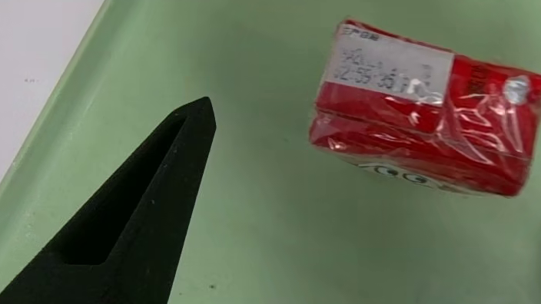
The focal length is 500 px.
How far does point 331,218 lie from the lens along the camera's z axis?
192mm

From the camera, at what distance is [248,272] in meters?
0.200

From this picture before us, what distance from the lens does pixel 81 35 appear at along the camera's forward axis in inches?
8.56

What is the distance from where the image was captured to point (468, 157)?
0.094 m

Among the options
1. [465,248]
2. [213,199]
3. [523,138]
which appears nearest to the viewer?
[523,138]

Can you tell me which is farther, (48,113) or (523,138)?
(48,113)

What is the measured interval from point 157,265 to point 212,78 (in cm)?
12.1

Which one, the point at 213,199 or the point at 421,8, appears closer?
the point at 421,8

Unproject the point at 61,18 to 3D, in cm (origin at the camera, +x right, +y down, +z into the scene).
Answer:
(-8.3, -5.5, 21.9)

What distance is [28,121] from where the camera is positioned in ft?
0.734

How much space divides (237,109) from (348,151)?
100 millimetres

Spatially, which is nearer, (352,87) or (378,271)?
(352,87)

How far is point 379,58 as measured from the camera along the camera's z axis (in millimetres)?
98

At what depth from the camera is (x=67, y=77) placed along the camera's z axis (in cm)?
21.2

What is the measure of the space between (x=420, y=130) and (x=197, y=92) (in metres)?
0.124

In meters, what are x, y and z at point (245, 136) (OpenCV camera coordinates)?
(-0.009, -0.006, 0.200)

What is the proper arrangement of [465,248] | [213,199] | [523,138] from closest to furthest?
[523,138], [465,248], [213,199]

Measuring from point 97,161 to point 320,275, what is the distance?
3.92 inches

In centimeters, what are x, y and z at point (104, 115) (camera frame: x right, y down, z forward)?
(-6.4, -1.5, 21.3)

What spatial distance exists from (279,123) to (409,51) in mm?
103

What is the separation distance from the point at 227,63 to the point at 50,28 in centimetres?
7.6

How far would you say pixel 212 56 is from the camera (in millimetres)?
202

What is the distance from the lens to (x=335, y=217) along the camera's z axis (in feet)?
0.630
